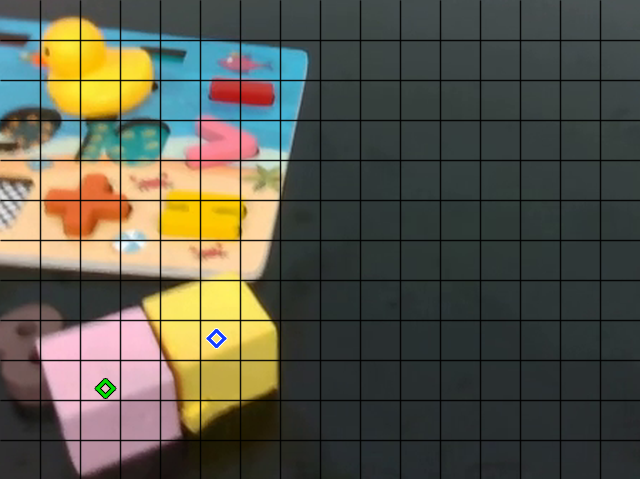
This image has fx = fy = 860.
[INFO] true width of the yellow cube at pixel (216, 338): 3.6 cm
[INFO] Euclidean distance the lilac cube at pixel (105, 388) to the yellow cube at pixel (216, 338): 3.6 cm
